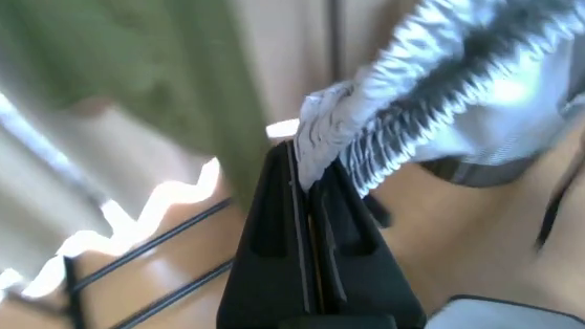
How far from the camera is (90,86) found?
1.815 feet

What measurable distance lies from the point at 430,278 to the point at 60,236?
907 mm

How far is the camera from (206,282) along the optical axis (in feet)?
2.648

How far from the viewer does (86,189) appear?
75.3cm

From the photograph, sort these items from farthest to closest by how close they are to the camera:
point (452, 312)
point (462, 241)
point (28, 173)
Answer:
point (462, 241)
point (28, 173)
point (452, 312)

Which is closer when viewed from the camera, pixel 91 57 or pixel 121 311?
pixel 91 57

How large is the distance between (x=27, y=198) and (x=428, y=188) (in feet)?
3.082

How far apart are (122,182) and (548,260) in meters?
0.962

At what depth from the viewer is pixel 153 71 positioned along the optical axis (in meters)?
0.388

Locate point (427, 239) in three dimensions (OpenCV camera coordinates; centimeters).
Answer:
(30.2, 16.9, 79.7)

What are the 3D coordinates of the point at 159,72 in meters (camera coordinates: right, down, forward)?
(-0.153, -0.105, 0.385)

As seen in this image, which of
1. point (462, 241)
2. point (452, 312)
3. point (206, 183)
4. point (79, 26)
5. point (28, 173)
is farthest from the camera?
point (206, 183)

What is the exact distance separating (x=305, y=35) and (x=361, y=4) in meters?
0.172

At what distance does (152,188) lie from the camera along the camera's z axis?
0.892m

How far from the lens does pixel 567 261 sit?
0.747 metres

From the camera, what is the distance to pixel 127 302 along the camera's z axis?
2.611 ft

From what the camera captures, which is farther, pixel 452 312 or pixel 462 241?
pixel 462 241

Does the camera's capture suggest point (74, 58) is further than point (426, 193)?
No

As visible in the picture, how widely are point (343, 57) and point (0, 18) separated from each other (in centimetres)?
73.8

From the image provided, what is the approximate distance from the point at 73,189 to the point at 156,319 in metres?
0.348

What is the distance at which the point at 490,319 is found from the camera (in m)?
0.457

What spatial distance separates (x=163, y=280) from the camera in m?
0.819

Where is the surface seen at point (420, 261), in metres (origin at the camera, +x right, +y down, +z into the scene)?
(0.278, 0.212, 0.769)
